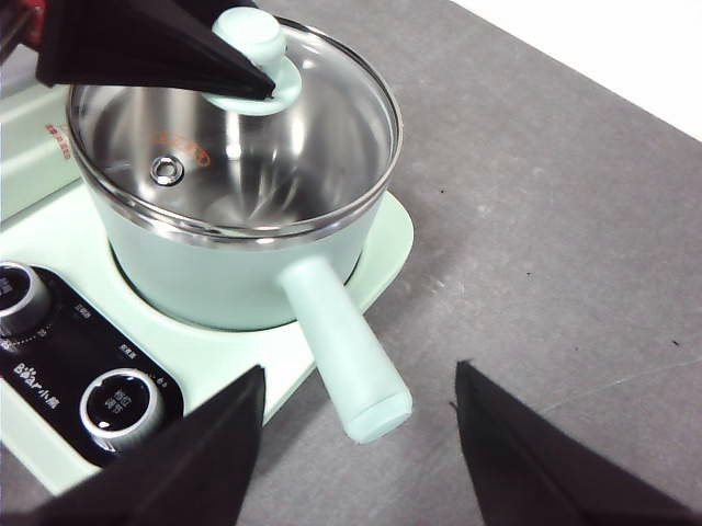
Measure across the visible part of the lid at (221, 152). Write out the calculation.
True size ≈ 14.8 cm
Edge pixels: (102, 192), (392, 97)
Size in the image = √((392 − 102)² + (192 − 97)²) = 305 px
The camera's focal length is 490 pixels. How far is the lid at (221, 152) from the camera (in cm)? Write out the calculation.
Depth = focal length × true size / size in the image = 490 × 14.8 / 305 = 23.8 cm
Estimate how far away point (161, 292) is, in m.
0.249
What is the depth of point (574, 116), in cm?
54.9
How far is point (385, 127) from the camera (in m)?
0.257
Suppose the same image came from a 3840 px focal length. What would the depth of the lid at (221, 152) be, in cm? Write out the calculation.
Depth = focal length × true size / size in the image = 3840 × 14.8 / 305 = 186.3 cm
